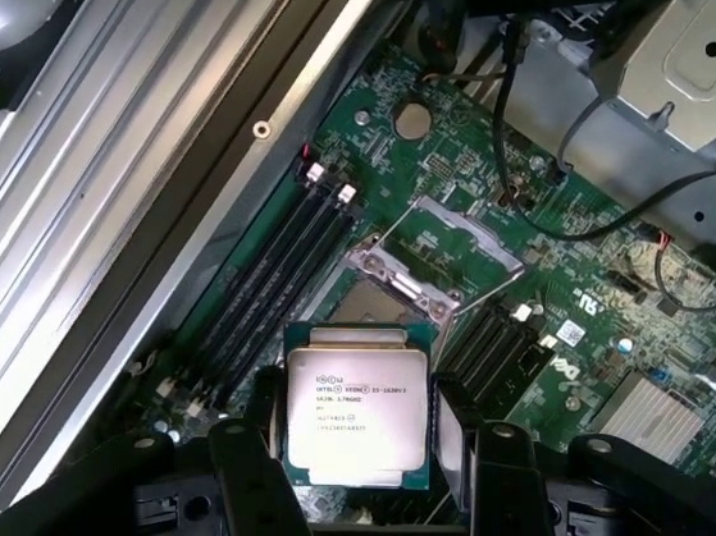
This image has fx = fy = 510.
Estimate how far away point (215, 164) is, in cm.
13.7
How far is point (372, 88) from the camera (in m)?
0.283
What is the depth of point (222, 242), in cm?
25.0
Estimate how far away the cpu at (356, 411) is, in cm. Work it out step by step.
Physical span ≈ 4.4 cm
Endpoints: (354, 486), (359, 325)
Apparent span = √((359 - 354)² + (486 - 325)²) = 161 px
Distance = focal length · physical span / apparent span = 510 · 4.4 / 161 = 13.9 cm
